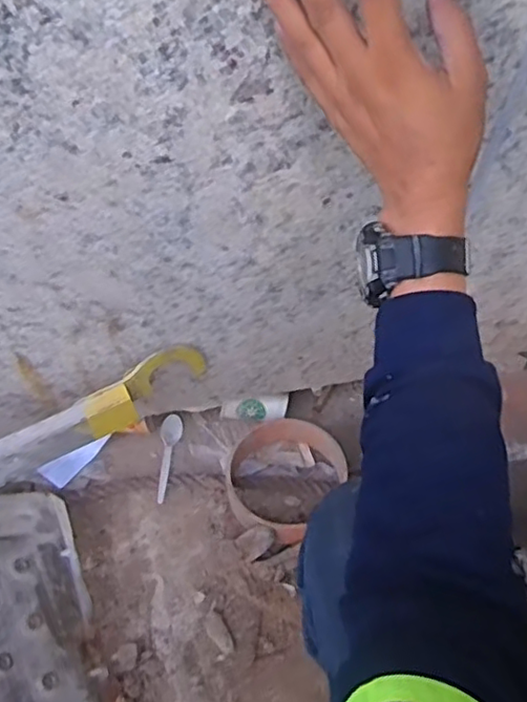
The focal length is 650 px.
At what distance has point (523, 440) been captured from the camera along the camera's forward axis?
779 mm

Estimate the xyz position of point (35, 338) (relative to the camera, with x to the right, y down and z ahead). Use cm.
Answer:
(-24.0, -1.3, 66.8)

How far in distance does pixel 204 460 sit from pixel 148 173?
531 millimetres

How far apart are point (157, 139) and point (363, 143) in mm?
157

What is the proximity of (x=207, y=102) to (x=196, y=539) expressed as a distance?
0.600 m

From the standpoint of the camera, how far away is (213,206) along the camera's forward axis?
55.1 centimetres

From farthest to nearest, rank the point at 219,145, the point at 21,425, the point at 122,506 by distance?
1. the point at 122,506
2. the point at 21,425
3. the point at 219,145

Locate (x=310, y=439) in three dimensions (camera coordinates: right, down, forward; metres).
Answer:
(0.069, 0.131, 0.963)

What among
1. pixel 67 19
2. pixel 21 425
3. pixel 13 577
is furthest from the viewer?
pixel 21 425

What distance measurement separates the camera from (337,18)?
376 mm

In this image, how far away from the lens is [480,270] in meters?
0.721

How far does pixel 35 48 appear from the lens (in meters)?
0.398

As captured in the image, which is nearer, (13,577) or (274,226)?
(274,226)

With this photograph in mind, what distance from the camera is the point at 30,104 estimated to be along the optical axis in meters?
0.431

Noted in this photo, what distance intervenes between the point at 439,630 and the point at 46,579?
1.640 ft

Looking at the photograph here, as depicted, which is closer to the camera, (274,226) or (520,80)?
(520,80)

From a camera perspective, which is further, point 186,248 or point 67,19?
point 186,248

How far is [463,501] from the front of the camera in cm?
36.9

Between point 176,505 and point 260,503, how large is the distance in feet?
0.385

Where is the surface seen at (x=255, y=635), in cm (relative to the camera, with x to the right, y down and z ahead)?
(-1.1, 36.1, 81.9)

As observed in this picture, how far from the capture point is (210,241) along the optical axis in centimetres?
59.1

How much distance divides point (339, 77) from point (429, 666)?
1.091 feet

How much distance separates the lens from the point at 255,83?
0.454 m
